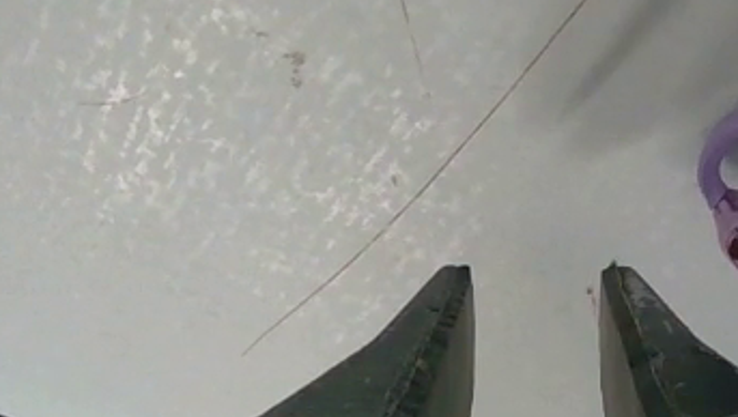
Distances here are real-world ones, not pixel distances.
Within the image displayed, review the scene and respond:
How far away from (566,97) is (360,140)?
39 mm

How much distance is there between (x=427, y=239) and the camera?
7.01 inches

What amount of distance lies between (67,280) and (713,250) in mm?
145

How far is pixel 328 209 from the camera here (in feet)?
0.592

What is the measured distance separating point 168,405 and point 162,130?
105mm

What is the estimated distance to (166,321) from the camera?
228mm

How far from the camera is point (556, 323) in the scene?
185 millimetres

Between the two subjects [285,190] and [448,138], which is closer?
[448,138]

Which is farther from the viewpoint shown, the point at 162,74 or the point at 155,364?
the point at 155,364

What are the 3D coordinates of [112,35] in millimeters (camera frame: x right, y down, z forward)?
(-42, -29, 164)

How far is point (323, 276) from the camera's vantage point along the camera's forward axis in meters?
0.196

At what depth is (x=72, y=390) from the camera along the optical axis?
0.268m

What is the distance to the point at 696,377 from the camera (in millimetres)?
92

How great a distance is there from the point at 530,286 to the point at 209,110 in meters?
0.068

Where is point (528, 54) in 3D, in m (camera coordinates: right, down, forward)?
(0.024, -0.024, 0.139)

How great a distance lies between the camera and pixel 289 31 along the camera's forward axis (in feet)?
0.495

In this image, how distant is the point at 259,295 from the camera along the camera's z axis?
20.9 centimetres

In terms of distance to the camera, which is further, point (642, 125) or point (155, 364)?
point (155, 364)

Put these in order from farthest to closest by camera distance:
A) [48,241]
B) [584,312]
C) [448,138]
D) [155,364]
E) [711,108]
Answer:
[155,364] → [48,241] → [584,312] → [448,138] → [711,108]

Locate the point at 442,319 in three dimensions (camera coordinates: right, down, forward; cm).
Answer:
(0.9, 1.4, 11.4)

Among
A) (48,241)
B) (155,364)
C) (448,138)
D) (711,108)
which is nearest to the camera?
(711,108)

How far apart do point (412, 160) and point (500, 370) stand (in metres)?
0.062
